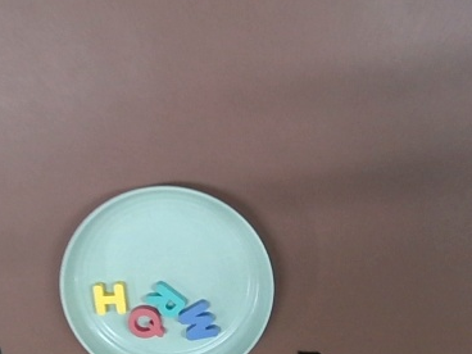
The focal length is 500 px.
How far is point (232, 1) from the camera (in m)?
0.435
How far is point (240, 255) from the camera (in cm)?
47.6
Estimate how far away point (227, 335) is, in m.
0.491
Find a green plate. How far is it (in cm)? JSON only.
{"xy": [175, 235], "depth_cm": 47.7}
